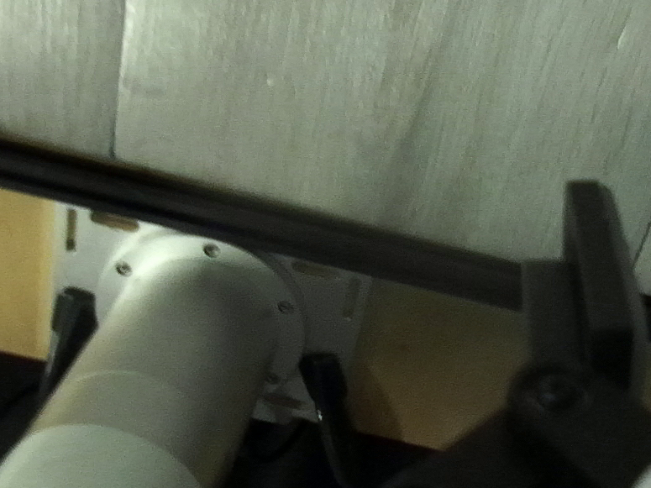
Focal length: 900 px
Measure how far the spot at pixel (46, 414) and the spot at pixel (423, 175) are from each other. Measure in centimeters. 22.1
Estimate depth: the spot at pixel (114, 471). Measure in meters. 0.405
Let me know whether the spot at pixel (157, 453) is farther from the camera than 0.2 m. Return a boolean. True
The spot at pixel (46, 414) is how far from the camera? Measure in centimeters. 43.8
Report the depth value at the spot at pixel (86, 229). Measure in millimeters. 570
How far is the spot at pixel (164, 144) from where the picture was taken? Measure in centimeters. 53.3
